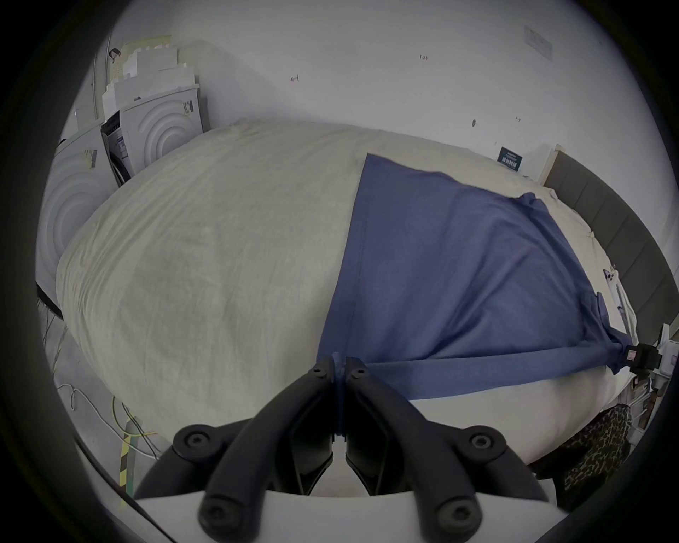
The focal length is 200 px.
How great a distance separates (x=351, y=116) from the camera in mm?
845

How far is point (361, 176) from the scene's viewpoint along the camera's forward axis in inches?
13.16

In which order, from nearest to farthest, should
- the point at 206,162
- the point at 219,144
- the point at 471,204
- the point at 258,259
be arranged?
the point at 258,259
the point at 471,204
the point at 206,162
the point at 219,144

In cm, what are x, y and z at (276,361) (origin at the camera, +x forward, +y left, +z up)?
(14.1, 5.0, -6.9)

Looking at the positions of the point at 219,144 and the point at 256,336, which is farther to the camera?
the point at 219,144

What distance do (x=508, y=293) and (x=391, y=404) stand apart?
0.220m

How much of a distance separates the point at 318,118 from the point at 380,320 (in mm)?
1136

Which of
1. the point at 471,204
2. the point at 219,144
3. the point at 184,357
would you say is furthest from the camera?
the point at 219,144

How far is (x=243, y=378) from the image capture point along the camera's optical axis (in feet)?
0.423

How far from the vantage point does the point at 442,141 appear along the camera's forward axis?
2.774 ft

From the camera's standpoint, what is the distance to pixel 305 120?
887mm

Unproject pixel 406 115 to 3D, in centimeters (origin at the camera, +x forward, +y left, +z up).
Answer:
(78.9, -34.3, 81.1)

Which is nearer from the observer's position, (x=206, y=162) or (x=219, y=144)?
(x=206, y=162)

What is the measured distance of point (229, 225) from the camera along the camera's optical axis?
240 millimetres

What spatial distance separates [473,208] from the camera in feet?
0.960

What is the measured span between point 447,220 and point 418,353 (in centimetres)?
20.4

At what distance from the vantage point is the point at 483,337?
156 millimetres

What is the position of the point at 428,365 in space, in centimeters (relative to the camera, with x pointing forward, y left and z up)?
(13.9, -7.0, -7.4)

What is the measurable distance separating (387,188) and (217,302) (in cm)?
28.7

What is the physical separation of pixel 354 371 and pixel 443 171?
0.539 meters

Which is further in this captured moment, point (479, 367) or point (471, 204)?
point (471, 204)

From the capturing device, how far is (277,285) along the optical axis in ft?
0.609

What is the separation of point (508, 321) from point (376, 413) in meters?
0.199
